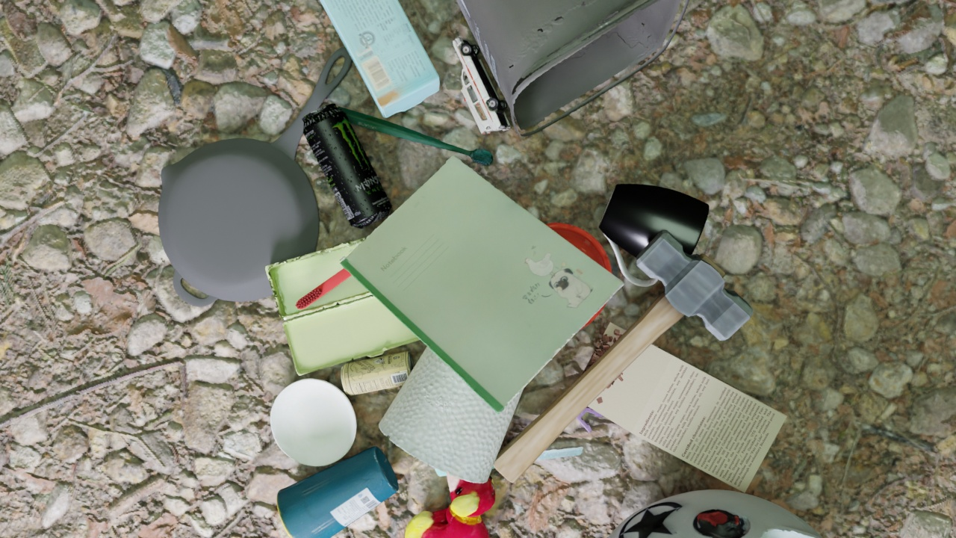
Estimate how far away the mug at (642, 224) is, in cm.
76.4
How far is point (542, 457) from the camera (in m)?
0.800
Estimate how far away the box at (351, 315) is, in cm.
79.1
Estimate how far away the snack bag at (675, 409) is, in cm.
76.7
